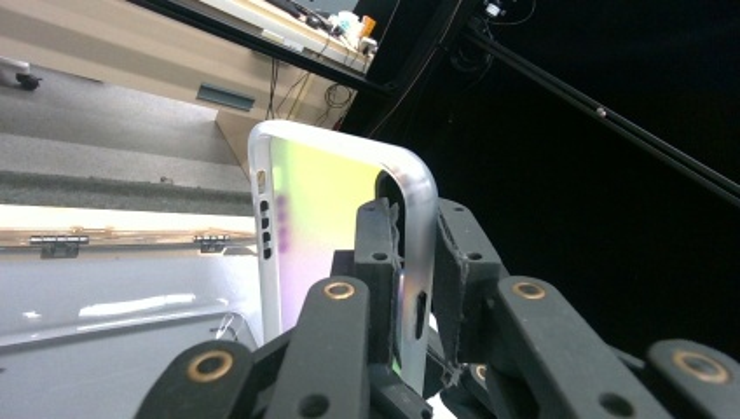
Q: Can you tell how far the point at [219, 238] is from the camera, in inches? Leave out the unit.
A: 13.1
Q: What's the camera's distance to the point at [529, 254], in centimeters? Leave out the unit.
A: 119.3
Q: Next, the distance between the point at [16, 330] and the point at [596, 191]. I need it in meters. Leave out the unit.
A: 1.192
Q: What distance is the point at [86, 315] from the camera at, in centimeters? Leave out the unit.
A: 32.0
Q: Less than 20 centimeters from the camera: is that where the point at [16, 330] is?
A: No.
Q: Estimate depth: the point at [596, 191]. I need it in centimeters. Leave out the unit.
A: 105.5
